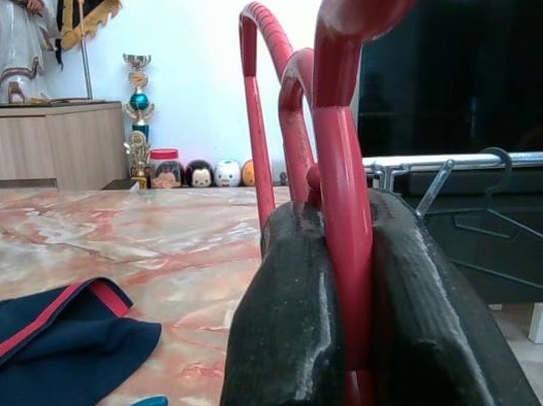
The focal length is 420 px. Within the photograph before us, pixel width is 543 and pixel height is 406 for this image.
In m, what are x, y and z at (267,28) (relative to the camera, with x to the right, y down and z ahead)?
(-0.001, -0.051, 0.123)

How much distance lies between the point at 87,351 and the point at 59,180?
0.82 metres

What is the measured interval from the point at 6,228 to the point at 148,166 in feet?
2.78

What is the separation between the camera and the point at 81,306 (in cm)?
32.3

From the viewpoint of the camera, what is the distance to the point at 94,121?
47.90 inches

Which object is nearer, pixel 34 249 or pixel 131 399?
pixel 131 399

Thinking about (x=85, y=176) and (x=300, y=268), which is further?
(x=85, y=176)

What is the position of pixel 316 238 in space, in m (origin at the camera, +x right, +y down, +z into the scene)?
(0.008, 0.006, 0.073)

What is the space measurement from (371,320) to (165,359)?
0.26 metres

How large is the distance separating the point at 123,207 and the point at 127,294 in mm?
345

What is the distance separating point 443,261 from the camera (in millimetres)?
64

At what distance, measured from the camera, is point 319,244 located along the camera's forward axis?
71mm

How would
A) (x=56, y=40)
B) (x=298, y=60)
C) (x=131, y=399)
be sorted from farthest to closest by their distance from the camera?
(x=56, y=40) → (x=131, y=399) → (x=298, y=60)

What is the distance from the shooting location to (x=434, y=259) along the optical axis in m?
0.06

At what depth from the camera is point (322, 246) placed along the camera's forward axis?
0.07 meters

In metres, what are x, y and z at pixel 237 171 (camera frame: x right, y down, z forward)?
(-0.118, -0.114, 1.486)

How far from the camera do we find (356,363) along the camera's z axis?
0.222 ft

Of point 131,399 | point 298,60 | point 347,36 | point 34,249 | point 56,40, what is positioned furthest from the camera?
point 56,40

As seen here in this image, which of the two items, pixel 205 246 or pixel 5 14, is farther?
pixel 5 14

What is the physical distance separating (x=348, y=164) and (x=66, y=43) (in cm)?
159.9

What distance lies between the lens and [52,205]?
73.3cm

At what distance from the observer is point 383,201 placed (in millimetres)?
80

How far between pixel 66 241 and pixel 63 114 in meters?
0.59
